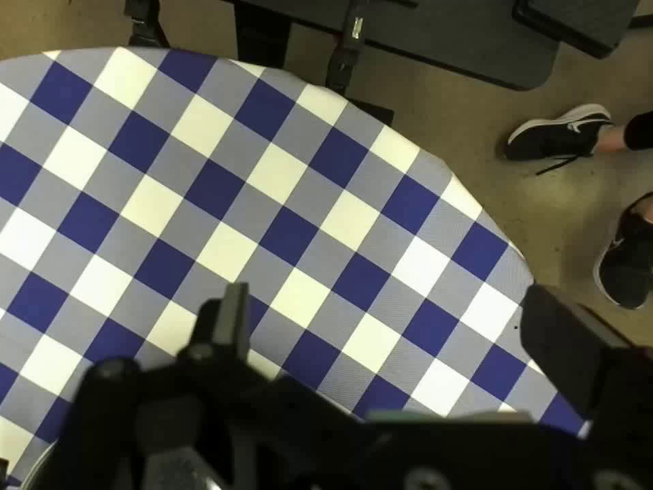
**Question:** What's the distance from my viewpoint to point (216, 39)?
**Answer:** 115.1 centimetres

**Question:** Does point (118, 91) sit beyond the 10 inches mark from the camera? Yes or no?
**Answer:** yes

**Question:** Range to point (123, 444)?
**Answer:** 8.4 centimetres

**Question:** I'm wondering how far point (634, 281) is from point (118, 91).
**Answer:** 108.2 centimetres

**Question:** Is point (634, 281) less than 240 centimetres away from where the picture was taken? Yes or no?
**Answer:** yes

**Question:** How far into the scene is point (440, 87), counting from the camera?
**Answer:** 123.6 centimetres

